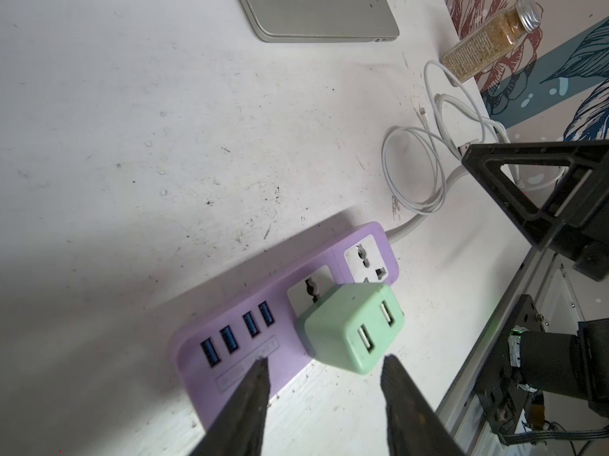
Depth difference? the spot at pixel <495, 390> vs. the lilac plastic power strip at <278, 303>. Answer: 120 mm
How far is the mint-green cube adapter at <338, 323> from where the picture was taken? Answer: 119 mm
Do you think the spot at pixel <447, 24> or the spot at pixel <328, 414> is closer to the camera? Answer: the spot at pixel <328, 414>
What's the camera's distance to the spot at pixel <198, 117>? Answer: 176 mm
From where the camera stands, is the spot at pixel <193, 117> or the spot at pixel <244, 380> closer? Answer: the spot at pixel <244, 380>
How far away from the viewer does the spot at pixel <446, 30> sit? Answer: 426 mm
